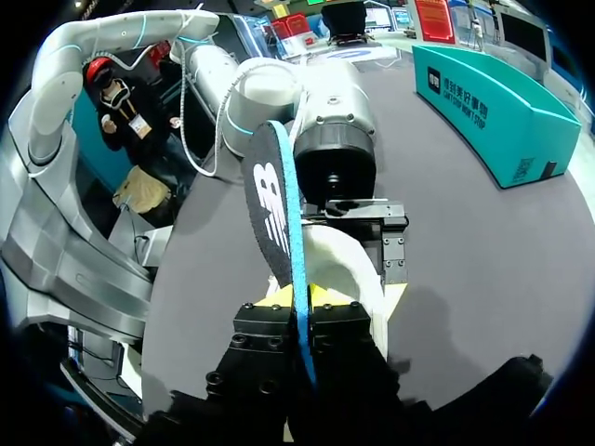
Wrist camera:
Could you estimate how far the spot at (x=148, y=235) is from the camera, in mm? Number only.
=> 835
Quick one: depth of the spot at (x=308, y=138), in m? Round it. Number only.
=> 0.14
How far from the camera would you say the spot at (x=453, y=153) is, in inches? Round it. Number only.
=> 10
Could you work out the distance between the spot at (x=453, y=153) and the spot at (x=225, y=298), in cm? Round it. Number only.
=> 41
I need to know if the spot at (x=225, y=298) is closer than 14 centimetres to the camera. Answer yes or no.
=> no
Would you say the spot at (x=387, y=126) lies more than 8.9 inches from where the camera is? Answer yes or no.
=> yes
